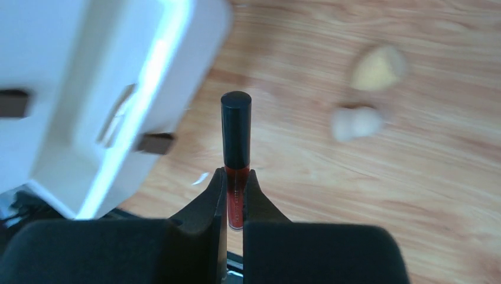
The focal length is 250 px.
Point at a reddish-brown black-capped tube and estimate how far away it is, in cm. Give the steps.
Location: (235, 100)
Opposite edges: (224, 160), (249, 160)
Span in pixels = 249 − 224 = 25 px
Real span ≈ 1.2 cm
Distance = focal length × real span / span in pixels = 250 × 1.2 / 25 = 12.0 cm
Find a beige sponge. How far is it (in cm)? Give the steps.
Location: (380, 70)
Opposite edges: (368, 52), (385, 88)
Span in pixels = √((385 − 368)² + (88 − 52)²) = 40 px
Real span ≈ 4.3 cm
Distance = focal length × real span / span in pixels = 250 × 4.3 / 40 = 26.9 cm
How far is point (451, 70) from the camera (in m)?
0.26
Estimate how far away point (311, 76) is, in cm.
29.6
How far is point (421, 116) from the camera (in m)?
0.27
